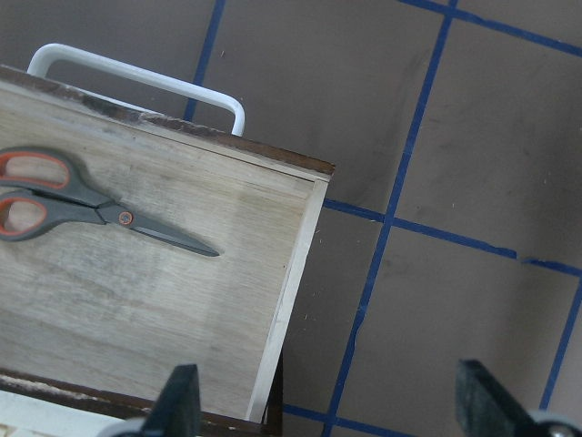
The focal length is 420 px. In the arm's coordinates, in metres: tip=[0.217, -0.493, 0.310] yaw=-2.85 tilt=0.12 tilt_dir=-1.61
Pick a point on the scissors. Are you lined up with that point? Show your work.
Scissors: at (57, 198)
Going straight down, the gripper lands at: (295, 273)
Error right in the picture: about -0.198 m
Error up in the picture: about 0.081 m
Picture right, in the arm's axes = (cos(yaw), sin(yaw)) = (cos(-2.85), sin(-2.85)) = (-0.958, -0.287)
Picture up, in the arm's axes = (-sin(yaw), cos(yaw)) = (0.287, -0.958)
Move = error right * picture right + error up * picture up = -0.198 * (-0.958, -0.287) + 0.081 * (0.287, -0.958) = (0.213, -0.021) m
New position = tip + move = (0.217, -0.493) + (0.213, -0.021) = (0.430, -0.514) m
Length of the move = sqrt(0.213^2 + (-0.021)^2) = 0.214 m
Lined up (within 0.02 m)? 0.214 >= 0.02, so no
